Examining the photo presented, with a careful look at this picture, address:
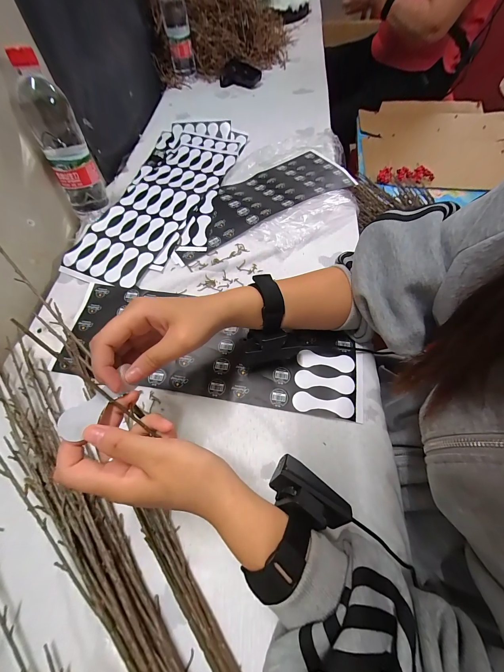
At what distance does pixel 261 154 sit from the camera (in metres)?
0.567

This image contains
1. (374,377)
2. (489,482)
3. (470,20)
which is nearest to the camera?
(489,482)

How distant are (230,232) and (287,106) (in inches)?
25.61

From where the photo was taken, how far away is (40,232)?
0.431 meters

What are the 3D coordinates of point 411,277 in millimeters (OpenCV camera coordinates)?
(154, -56, 259)

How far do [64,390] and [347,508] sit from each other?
35.5cm

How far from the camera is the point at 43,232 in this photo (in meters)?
0.436

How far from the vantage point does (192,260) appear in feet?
1.442

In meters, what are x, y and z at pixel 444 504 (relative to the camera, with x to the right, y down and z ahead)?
(0.161, 0.141, 0.223)

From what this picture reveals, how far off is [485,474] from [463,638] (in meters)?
0.119

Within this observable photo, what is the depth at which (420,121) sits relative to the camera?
0.994m

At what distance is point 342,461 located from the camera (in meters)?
0.303

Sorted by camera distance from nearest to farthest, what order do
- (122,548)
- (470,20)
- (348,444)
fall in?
(122,548), (348,444), (470,20)

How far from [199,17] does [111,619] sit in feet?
3.986

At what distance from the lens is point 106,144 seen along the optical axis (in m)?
0.555

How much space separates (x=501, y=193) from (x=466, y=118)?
49.03 inches

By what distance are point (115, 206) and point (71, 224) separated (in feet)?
0.288

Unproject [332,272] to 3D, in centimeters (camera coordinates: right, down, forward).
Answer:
(9.9, -7.8, 32.7)

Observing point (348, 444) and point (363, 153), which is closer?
point (348, 444)

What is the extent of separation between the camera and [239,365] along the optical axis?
13.87 inches

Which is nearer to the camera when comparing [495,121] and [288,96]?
[288,96]

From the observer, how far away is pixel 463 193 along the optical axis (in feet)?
2.720

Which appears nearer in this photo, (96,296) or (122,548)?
(122,548)
